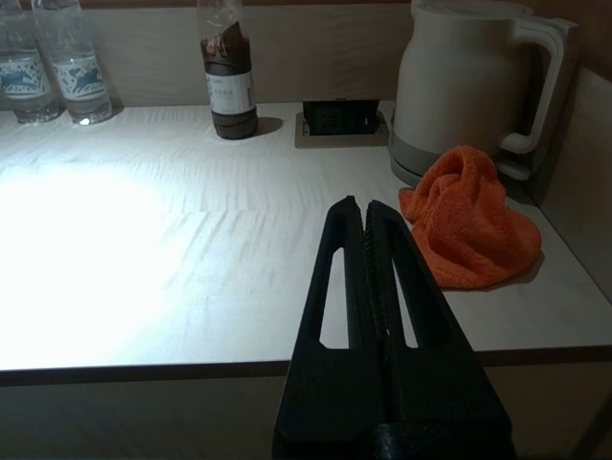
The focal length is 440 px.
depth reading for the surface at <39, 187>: 55.0 cm
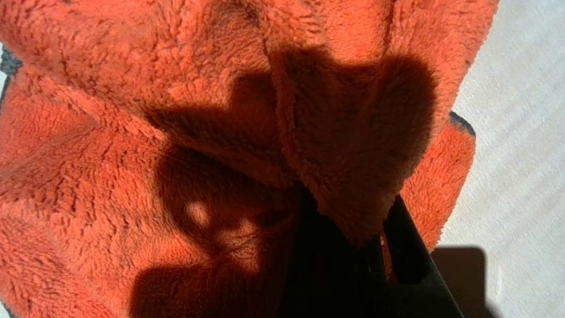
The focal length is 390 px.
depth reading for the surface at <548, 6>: 14.1 cm
